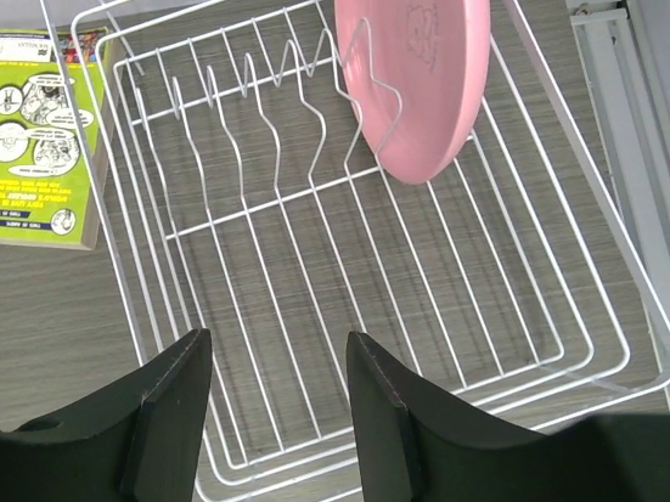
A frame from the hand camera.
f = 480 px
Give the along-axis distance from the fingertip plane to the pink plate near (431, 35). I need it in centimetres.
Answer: 22 centimetres
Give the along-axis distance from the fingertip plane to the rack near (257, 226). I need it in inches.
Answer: 9 inches
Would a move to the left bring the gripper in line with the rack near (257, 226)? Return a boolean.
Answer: True
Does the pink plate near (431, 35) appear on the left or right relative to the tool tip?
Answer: Right
